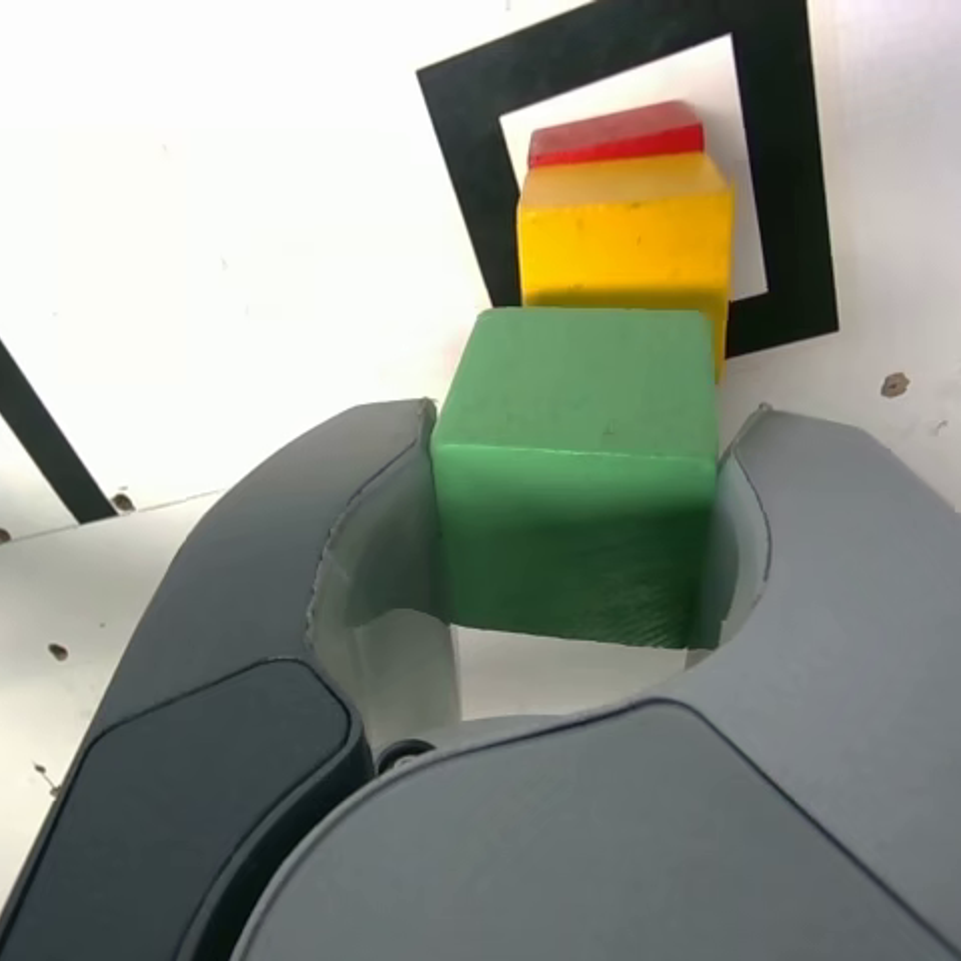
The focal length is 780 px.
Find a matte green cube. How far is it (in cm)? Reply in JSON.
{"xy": [577, 425], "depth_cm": 10.5}
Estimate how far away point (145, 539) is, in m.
0.317
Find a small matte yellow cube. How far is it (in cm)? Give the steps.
Pixel: (613, 231)
Edges: (521, 265), (729, 265)
Span in the image = 729 - 521 = 208 px
True span ≈ 3.9 cm
Depth = focal length × true span / span in the image = 780 × 3.9 / 208 = 14.6 cm
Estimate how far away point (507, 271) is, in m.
0.237
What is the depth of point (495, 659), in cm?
32.5
